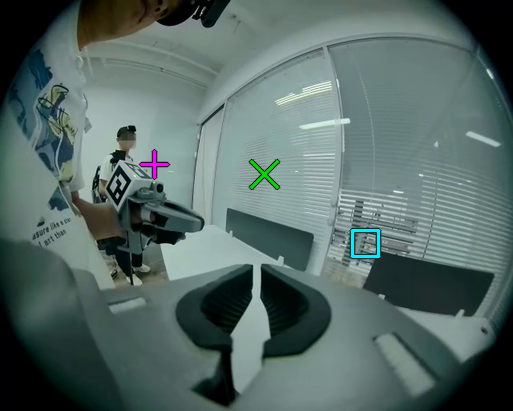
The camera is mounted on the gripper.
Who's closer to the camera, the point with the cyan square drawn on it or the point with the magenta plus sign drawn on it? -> the point with the cyan square drawn on it
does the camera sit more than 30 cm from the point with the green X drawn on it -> yes
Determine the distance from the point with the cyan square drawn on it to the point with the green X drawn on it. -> 70.5 cm
